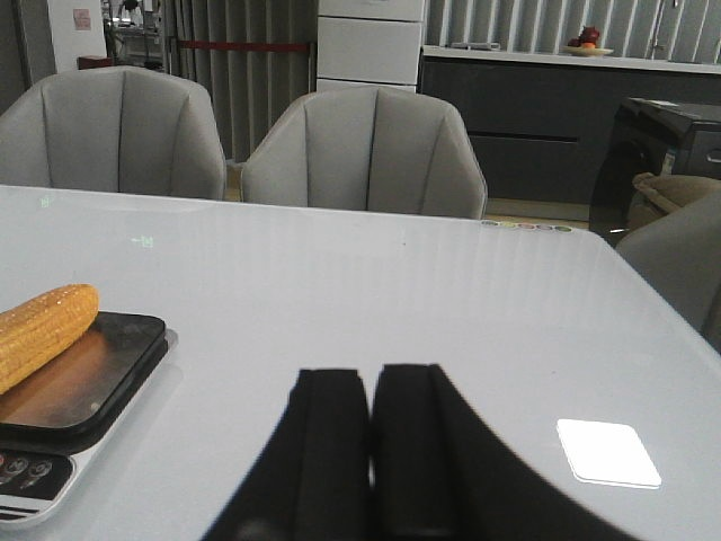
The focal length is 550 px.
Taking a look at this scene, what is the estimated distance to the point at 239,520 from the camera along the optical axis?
0.230ft

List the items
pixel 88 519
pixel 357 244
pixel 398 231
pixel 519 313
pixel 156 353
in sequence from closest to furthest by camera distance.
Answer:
1. pixel 88 519
2. pixel 156 353
3. pixel 519 313
4. pixel 357 244
5. pixel 398 231

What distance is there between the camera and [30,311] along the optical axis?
38.2cm

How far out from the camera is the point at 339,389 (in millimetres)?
106

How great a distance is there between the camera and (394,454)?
3.41 inches

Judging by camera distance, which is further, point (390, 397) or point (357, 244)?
point (357, 244)

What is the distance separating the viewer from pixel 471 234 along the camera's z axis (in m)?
0.807

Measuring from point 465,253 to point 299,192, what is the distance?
0.501 meters

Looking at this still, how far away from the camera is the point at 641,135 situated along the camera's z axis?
1.878m

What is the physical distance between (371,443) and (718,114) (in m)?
2.016

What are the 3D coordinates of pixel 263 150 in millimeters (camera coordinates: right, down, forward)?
(-188, -213, 1104)

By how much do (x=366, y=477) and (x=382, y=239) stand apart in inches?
27.22

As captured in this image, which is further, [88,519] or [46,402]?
[46,402]

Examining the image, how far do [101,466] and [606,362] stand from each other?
0.417 meters

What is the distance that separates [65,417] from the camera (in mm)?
341

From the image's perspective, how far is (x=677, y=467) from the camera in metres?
0.384

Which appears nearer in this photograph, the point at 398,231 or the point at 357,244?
the point at 357,244

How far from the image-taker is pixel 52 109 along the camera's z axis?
1136mm

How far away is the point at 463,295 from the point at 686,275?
34.3 cm

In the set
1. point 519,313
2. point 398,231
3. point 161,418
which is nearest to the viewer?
point 161,418

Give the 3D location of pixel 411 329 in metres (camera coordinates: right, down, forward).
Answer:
(0.053, 0.070, 0.540)

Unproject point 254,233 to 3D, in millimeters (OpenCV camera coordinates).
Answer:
(-143, -32, 765)

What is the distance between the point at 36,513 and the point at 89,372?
0.108 m
